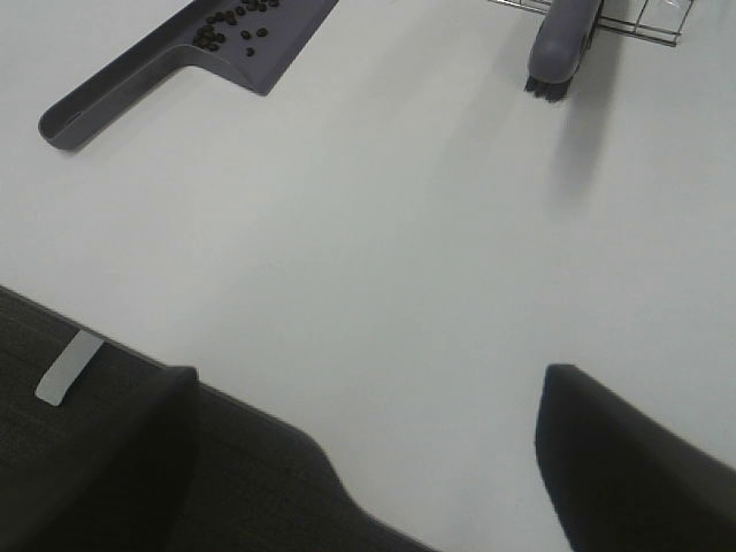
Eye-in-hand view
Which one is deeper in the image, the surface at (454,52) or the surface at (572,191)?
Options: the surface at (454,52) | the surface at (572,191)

the surface at (454,52)

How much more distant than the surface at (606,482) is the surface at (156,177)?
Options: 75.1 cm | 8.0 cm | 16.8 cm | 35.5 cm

35.5 cm

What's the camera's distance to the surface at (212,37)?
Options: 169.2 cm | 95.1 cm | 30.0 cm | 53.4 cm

53.4 cm

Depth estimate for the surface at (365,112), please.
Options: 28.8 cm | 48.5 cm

48.5 cm

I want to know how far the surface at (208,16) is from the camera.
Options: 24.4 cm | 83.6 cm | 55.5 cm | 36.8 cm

55.5 cm

